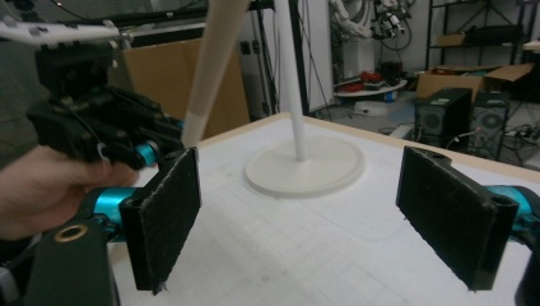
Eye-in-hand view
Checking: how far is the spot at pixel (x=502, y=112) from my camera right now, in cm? approx. 141.2 centimetres
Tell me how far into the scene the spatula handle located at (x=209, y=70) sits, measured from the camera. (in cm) approx. 14.3 centimetres
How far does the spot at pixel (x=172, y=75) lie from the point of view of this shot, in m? approx. 1.735 metres
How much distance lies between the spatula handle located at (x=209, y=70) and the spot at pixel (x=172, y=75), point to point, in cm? approx. 175.0 centimetres
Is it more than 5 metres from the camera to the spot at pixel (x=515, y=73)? no
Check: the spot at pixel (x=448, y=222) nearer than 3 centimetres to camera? no
